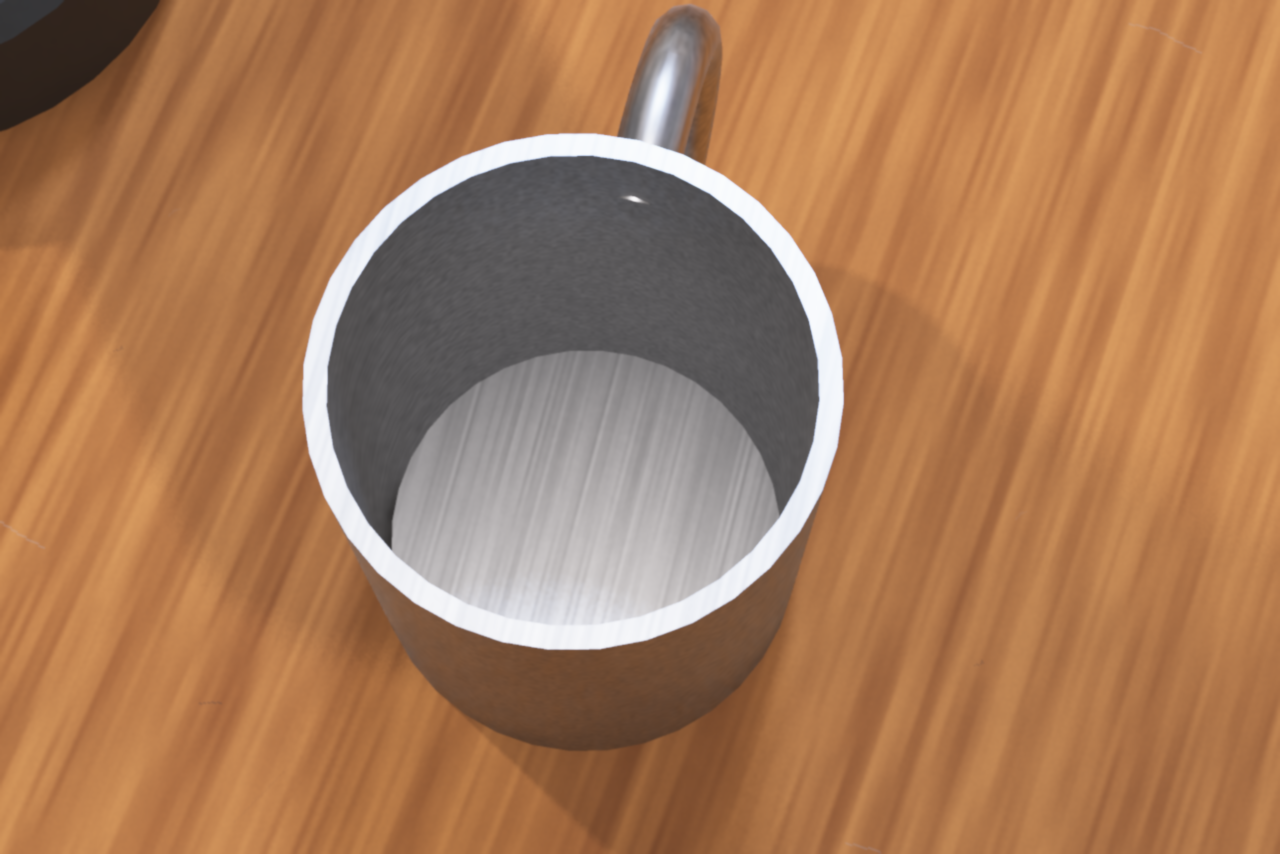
the mug at pixel (580, 417) distance to camera	38.0 cm
pixel (616, 697) vs pixel (149, 161) closest	Pixel (616, 697)
sensor-to-pixel (630, 334) distance	37.3 cm
pixel (990, 430) compared to pixel (798, 393), nearer	Pixel (798, 393)
pixel (847, 375) depth	38.7 cm
pixel (731, 261) depth from viewpoint	31.9 cm
line length pixel (847, 375) to the mug at pixel (580, 417)	4.6 cm
Distance (pixel (616, 697), pixel (731, 261))	6.3 cm
